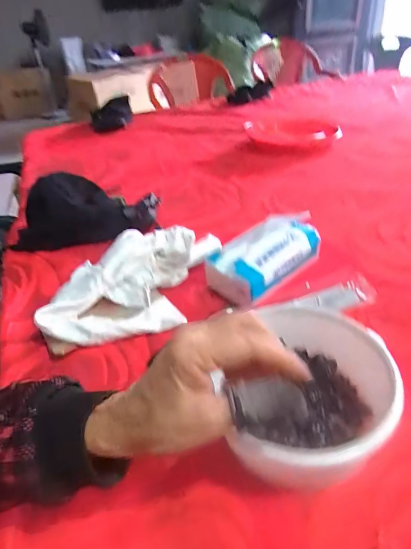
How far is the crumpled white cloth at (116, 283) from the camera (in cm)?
52.8
